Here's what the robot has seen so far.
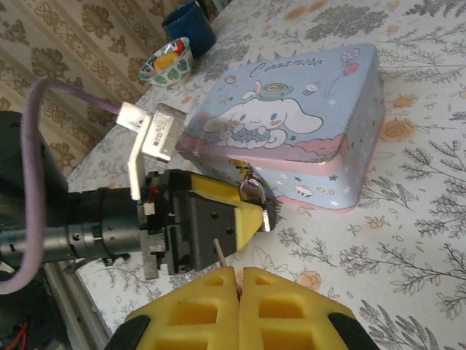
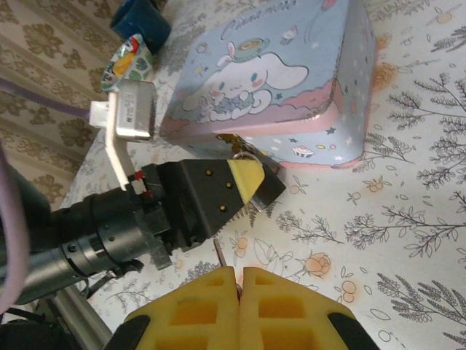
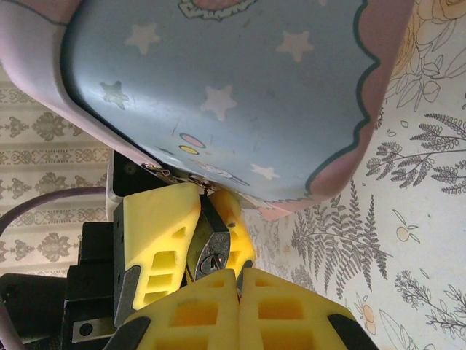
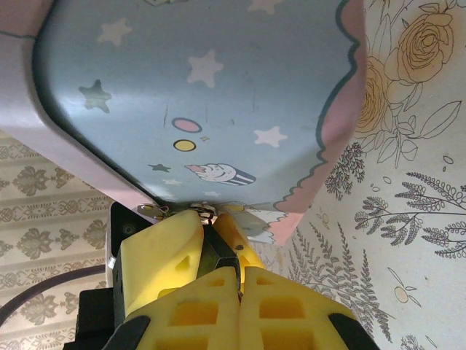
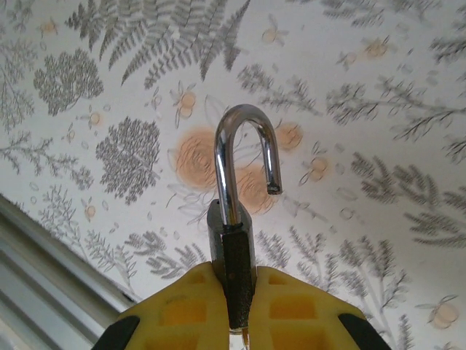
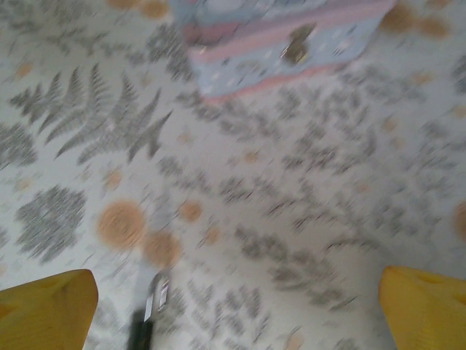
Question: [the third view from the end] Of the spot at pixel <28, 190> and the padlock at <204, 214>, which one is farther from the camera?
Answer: the spot at pixel <28, 190>

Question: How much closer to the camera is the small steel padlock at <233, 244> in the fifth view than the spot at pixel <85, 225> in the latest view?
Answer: 155 mm

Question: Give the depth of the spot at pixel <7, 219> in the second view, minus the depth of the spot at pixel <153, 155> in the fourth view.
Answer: 64 mm

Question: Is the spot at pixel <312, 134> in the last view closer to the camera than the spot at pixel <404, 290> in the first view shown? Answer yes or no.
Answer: no

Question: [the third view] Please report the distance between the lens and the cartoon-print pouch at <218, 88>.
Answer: approximately 51 mm

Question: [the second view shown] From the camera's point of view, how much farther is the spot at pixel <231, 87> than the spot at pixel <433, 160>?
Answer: approximately 45 mm

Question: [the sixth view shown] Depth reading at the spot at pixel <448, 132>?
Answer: approximately 256 mm

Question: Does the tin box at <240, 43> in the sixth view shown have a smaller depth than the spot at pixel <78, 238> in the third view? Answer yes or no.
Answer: yes

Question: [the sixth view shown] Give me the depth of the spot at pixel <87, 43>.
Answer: approximately 290 mm

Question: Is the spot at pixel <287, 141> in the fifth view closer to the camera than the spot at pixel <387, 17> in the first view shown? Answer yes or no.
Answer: yes

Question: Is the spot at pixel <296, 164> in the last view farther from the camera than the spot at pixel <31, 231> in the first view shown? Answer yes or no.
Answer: yes

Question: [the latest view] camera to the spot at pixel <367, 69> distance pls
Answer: approximately 278 mm

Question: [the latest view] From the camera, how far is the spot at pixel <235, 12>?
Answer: approximately 205 mm

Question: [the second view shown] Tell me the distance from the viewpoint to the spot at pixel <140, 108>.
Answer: approximately 200 mm

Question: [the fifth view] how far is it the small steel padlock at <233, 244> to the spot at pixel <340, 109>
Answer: approximately 121 mm

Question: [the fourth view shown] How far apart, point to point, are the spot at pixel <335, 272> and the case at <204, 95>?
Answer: approximately 187 mm

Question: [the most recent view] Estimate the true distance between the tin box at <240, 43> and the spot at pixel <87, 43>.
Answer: approximately 183 mm

